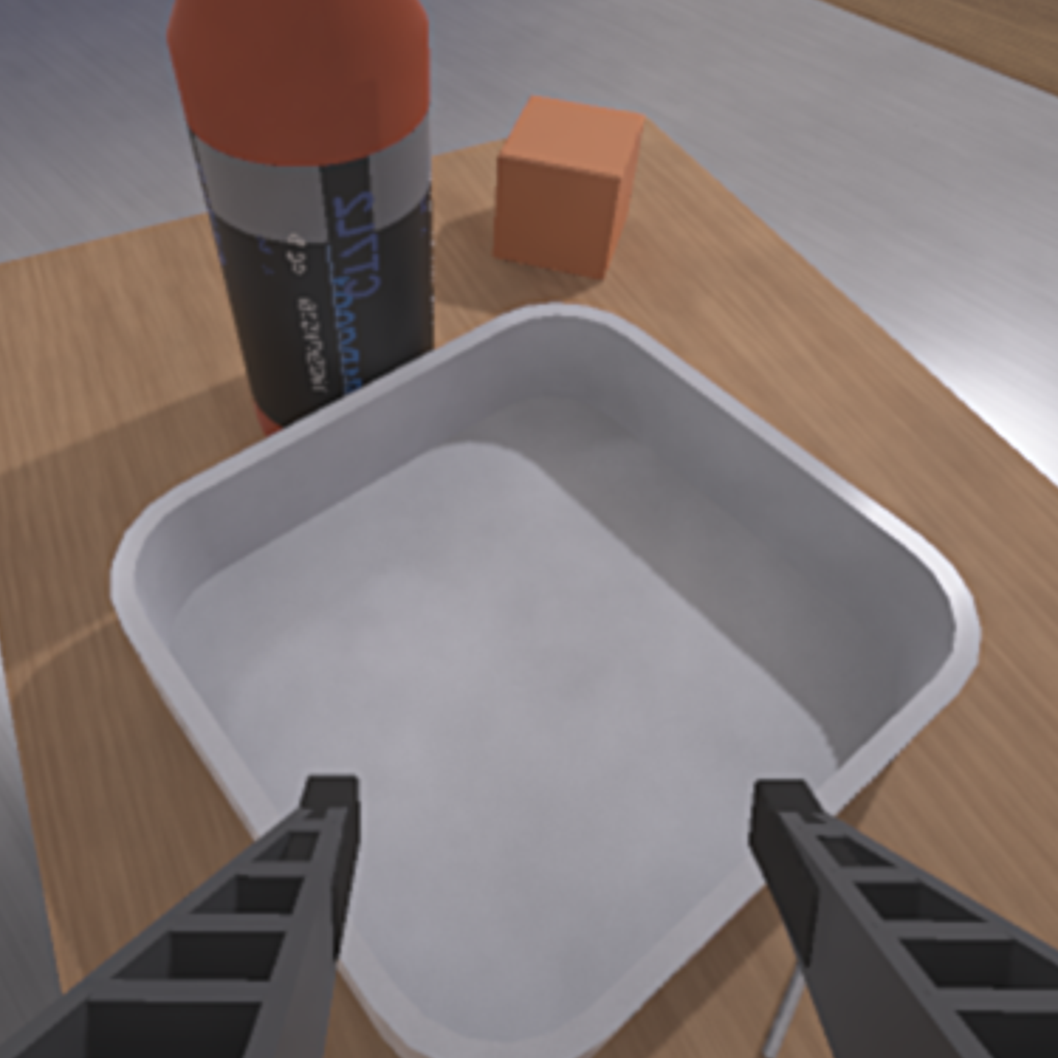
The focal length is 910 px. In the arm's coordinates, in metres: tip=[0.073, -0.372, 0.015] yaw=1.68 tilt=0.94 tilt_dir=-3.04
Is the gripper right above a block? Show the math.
Block: at (565, 184)
Going straight down, the gripper lands at: (515, 961)
Offset right in the image ≈ 0.025 m
Offset up in the image ≈ 0.283 m
Image right, in the arm's axes = (cos(yaw), sin(yaw)) = (cos(1.68), sin(1.68)) = (-0.109, 0.994)
Image up, in the arm's axes = (-sin(yaw), cos(yaw)) = (-0.994, -0.109)
Move = offset right × image right + offset up × image up = 0.025 × (-0.109, 0.994) + 0.283 × (-0.994, -0.109) = (-0.284, -0.006) m
Goal = tip + move = (0.073, -0.372) + (-0.284, -0.006) = (-0.211, -0.378) m
Length of the move = √((-0.284)² + (-0.006)²) = 0.284 m
Lined up (within 0.02 m)? 0.284 ≥ 0.02, so no
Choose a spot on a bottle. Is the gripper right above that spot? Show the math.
Bottle: at (308, 125)
Going straight down, the gripper lands at: (515, 961)
Offset right in the image ≈ -0.056 m
Offset up in the image ≈ 0.167 m
Image right, in the arm's axes = (cos(yaw), sin(yaw)) = (cos(1.68), sin(1.68)) = (-0.109, 0.994)
Image up, in the arm's axes = (-sin(yaw), cos(yaw)) = (-0.994, -0.109)
Move = offset right × image right + offset up × image up = -0.056 × (-0.109, 0.994) + 0.167 × (-0.994, -0.109) = (-0.160, -0.074) m
Goal = tip + move = (0.073, -0.372) + (-0.160, -0.074) = (-0.087, -0.446) m
Length of the move = √((-0.160)² + (-0.074)²) = 0.176 m
Lined up (within 0.02 m)? 0.176 ≥ 0.02, so no
